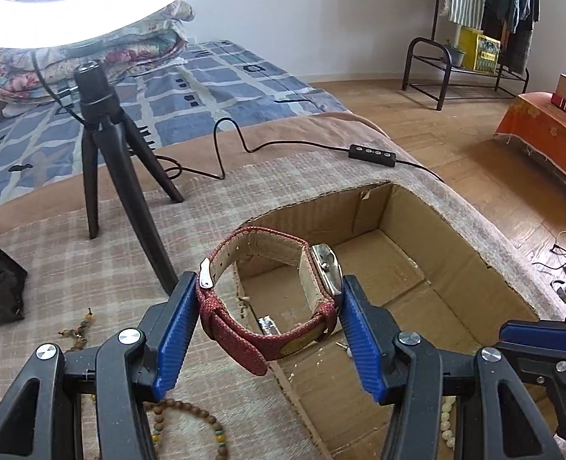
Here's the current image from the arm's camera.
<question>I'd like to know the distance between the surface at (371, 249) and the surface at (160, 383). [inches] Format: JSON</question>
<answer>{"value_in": 9.5}</answer>
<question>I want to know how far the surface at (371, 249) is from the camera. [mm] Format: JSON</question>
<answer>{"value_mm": 276}</answer>
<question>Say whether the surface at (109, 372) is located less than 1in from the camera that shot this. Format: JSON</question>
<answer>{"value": false}</answer>
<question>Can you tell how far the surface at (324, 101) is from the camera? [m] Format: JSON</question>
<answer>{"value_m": 0.595}</answer>
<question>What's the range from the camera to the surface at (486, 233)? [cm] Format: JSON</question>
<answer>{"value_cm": 29.6}</answer>
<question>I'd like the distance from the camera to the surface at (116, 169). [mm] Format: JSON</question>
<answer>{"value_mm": 194}</answer>
